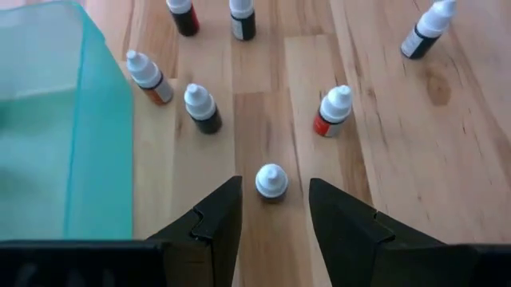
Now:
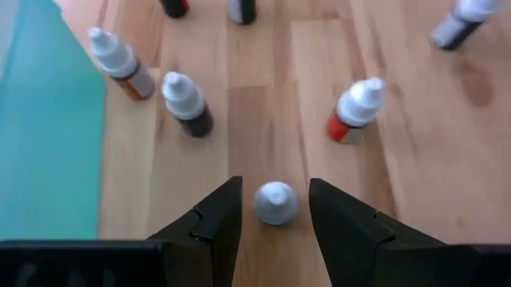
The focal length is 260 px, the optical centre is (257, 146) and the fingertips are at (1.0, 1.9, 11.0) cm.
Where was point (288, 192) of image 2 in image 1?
[281, 173]
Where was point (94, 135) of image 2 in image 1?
[127, 134]
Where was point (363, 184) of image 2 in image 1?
[343, 170]
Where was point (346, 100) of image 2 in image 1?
[325, 102]
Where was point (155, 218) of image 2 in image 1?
[176, 204]
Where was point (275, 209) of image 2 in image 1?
[271, 186]
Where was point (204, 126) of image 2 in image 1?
[215, 125]
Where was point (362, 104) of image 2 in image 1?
[336, 106]
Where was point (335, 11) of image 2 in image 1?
[321, 28]
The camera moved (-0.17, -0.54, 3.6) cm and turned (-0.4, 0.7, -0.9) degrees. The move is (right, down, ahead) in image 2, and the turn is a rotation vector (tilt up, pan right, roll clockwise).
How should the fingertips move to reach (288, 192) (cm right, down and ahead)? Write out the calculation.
Match in image 1: (281, 173)
Lens distortion: small
Corrected for the turn = (281, 173) rotated by (0.4, -0.7, 0.9) degrees = (277, 171)
Parallax in y = 171 - 192 = -21 px
Pixels from centre = 171 - 146 = 25 px
Depth = (focal length * move down - pixels from centre * move ahead) / parallax = (260 * (-0.54) - 25 * 3.6) / (-21) = (-140.4 - 90) / (-21) = -230.4 / (-21) = 11.0 cm
Right of the camera = (x - centre x) * depth / focal length = (288 - 257) * 11.0 / 260 = 1.3 cm
Down from the camera = (y - centre y) * depth / focal length = (192 - 146) * 11.0 / 260 = 1.9 cm
From the fingertips = (right, down, depth) - fingertips = (1.3, 1.9, 11.0) - (1.0, 1.9, 11.0) = (0.3, 0.0, 0.0) cm
Between the fingers? yes
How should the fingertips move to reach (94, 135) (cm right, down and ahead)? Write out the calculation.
Match in image 1: (127, 134)
Lens distortion: small
Corrected for the turn = (127, 134) rotated by (0.4, -0.7, 0.9) degrees = (123, 130)
Parallax in x = 123 - 94 = 29 px
Pixels from centre = 123 - 257 = -134 px
Depth = (focal length * move right - pixels from centre * move ahead) / parallax = (260 * (-0.17) - (-134) * 3.6) / 29 = (-44.2 - (-482.4)) / 29 = 438.2 / 29 = 15.1 cm
Right of the camera = (x - centre x) * depth / focal length = (94 - 257) * 15.1 / 260 = -9.5 cm
Down from the camera = (y - centre y) * depth / focal length = (135 - 146) * 15.1 / 260 = -0.6 cm
From the fingertips = (right, down, depth) - fingertips = (-9.5, -0.6, 15.1) - (1.0, 1.9, 11.0) = (-10.5, -2.5, 4.1) cm
Between the fingers? no
